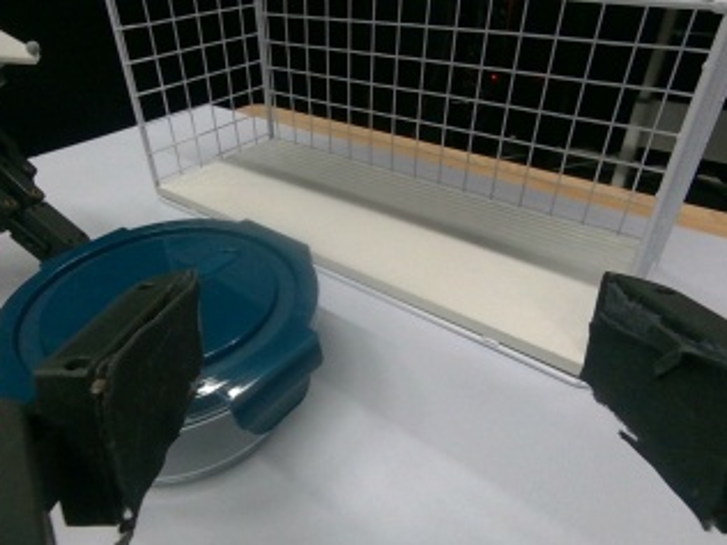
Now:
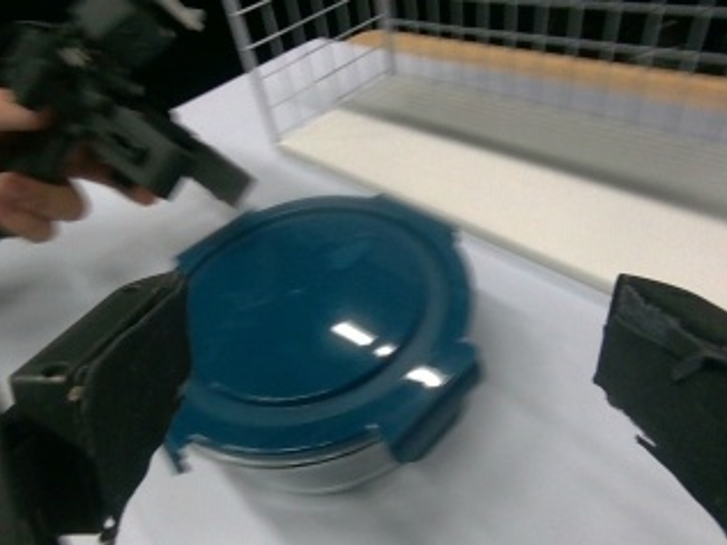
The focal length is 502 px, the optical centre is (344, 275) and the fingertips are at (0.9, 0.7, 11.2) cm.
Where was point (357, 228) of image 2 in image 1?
[222, 245]
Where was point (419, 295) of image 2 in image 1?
[270, 297]
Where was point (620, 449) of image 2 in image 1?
[442, 438]
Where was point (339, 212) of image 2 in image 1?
[207, 232]
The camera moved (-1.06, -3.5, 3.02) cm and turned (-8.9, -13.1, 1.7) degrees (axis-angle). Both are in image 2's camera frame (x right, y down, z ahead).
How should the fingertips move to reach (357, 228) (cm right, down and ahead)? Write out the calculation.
Same point in image 1: (222, 245)
Lens distortion: small
Corrected for the turn = (222, 245) rotated by (8.9, 13.1, -1.7) degrees = (336, 169)
Parallax in y = 169 - 228 = -59 px
Pixels from centre = 169 - 275 = -106 px
Depth = (focal length * move down - pixels from centre * move ahead) / parallax = (502 * (-3.5) - (-106) * 3.02) / (-59) = (-1757 - (-320.12)) / (-59) = -1436.88 / (-59) = 24.4 cm
Right of the camera = (x - centre x) * depth / focal length = (357 - 344) * 24.4 / 502 = 0.6 cm
Down from the camera = (y - centre y) * depth / focal length = (228 - 275) * 24.4 / 502 = -2.3 cm
From the fingertips = (right, down, depth) - fingertips = (0.6, -2.3, 24.4) - (0.9, 0.7, 11.2) = (-0.3, -3.0, 13.2) cm
Between the fingers? no
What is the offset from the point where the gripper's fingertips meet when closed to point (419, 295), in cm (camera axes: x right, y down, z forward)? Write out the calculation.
Same point in image 1: (270, 297)
Lens distortion: small
Corrected for the turn = (270, 297) rotated by (8.9, 13.1, -1.7) degrees = (385, 219)
Parallax in y = 219 - 295 = -76 px
Pixels from centre = 219 - 275 = -56 px
Depth = (focal length * move down - pixels from centre * move ahead) / parallax = (502 * (-3.5) - (-56) * 3.02) / (-76) = (-1757 - (-169.12)) / (-76) = -1587.88 / (-76) = 20.9 cm
Right of the camera = (x - centre x) * depth / focal length = (419 - 344) * 20.9 / 502 = 3.1 cm
Down from the camera = (y - centre y) * depth / focal length = (295 - 275) * 20.9 / 502 = 0.8 cm
From the fingertips = (right, down, depth) - fingertips = (3.1, 0.8, 20.9) - (0.9, 0.7, 11.2) = (2.2, 0.1, 9.7) cm
Between the fingers? no
